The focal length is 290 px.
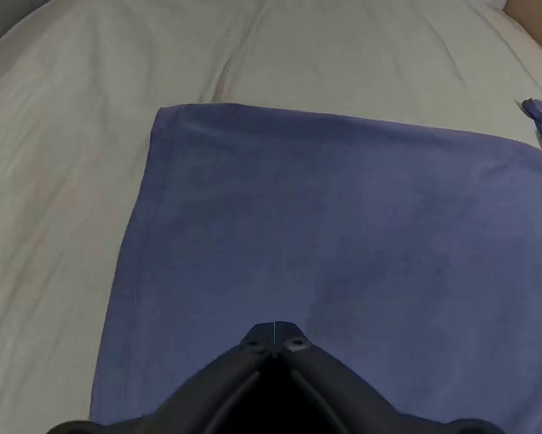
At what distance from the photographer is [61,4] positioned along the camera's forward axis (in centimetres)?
41.4

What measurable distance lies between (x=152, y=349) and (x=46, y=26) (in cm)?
58.6

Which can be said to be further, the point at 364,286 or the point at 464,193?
the point at 464,193

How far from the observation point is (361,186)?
0.197 m

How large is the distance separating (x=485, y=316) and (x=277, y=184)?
17.0cm

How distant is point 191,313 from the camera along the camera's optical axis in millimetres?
150

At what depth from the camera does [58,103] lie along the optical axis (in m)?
0.233

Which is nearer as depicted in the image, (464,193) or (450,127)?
(464,193)

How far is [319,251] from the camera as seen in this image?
172 mm

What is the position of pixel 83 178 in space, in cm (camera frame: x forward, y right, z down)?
(18.9, -14.3, -2.8)

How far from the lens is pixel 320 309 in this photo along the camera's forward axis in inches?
6.10

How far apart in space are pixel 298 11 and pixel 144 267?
15.15 inches

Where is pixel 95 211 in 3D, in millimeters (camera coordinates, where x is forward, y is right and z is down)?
(177, -121, -3)

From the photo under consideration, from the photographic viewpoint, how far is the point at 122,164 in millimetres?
196

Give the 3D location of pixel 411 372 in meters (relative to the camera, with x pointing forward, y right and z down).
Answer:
(0.138, 0.080, 0.089)

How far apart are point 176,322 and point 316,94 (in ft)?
0.705

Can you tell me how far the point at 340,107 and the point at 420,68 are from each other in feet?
0.501

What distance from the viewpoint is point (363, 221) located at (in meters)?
0.184

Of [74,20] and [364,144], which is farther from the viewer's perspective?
[74,20]

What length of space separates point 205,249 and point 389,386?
0.132m

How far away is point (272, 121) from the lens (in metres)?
0.223

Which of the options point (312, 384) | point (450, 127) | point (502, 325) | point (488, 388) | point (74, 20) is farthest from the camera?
point (74, 20)

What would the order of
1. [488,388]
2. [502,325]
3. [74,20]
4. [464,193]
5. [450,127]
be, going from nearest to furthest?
[488,388] < [502,325] < [464,193] < [450,127] < [74,20]
